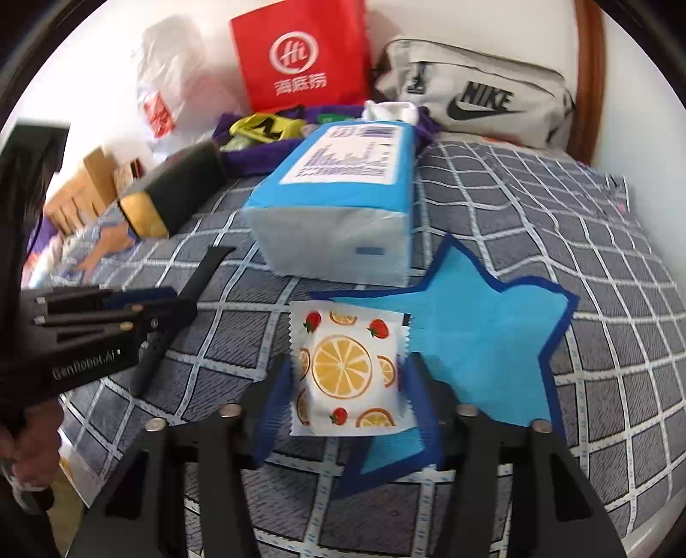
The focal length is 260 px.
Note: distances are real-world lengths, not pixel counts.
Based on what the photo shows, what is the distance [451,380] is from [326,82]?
0.475 metres

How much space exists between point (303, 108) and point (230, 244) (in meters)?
0.272

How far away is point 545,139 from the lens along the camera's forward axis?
323 mm

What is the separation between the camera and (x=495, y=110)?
303mm

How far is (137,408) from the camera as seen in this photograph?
0.113m

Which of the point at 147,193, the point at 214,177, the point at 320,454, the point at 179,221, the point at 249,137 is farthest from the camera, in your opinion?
the point at 249,137

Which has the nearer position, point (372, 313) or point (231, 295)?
point (372, 313)

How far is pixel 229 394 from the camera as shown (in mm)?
120

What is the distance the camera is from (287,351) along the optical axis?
132mm

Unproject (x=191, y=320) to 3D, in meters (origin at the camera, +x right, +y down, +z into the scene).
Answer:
(-0.103, 0.018, 0.150)

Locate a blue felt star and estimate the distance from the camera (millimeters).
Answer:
(479,338), 122 millimeters

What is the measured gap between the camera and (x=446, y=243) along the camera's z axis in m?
0.177

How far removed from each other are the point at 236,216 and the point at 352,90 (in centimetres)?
32.4

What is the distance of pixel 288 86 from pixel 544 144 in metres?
0.481

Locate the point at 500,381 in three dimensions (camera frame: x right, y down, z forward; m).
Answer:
(0.072, 0.042, 0.106)

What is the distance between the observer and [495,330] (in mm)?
123

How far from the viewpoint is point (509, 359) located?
0.111 m

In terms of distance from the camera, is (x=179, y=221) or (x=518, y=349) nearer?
(x=518, y=349)
